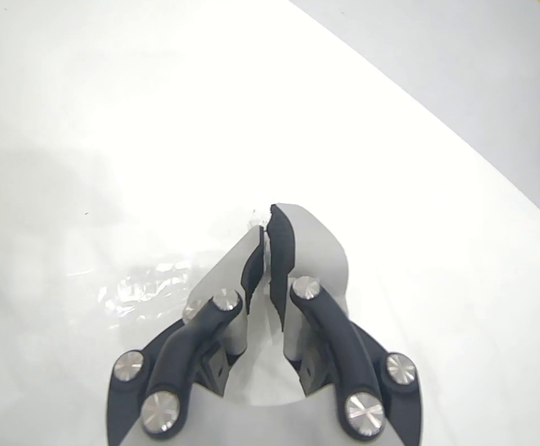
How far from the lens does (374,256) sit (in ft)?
0.477

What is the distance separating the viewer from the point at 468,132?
933mm

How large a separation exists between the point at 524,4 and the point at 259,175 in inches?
76.76

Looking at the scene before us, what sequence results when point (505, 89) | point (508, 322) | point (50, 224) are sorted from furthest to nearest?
point (505, 89)
point (508, 322)
point (50, 224)

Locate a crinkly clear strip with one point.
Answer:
(143,286)

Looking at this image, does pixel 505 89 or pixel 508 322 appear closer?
pixel 508 322

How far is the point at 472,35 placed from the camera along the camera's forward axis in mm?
1032

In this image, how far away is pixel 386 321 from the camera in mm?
140

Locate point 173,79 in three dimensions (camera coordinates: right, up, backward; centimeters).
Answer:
(-5.3, 7.7, -14.4)

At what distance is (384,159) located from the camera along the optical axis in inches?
6.23

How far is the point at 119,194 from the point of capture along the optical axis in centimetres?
13.2

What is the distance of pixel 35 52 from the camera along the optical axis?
13.5cm

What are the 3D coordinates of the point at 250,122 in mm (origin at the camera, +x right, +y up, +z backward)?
(-12, 55, -147)

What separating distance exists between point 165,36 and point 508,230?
245mm

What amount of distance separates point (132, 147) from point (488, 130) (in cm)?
125.2

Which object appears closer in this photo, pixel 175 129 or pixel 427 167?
pixel 175 129

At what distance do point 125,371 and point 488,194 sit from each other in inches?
8.51

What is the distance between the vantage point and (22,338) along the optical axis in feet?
0.385
